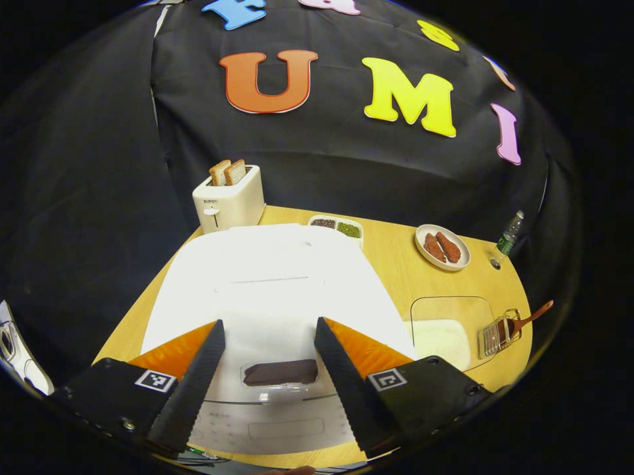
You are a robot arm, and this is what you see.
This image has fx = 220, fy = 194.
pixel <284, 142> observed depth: 0.57 meters
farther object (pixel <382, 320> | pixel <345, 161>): pixel <345, 161>
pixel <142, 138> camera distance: 0.42 meters
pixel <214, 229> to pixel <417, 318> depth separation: 0.08 meters
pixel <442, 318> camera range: 0.33 meters
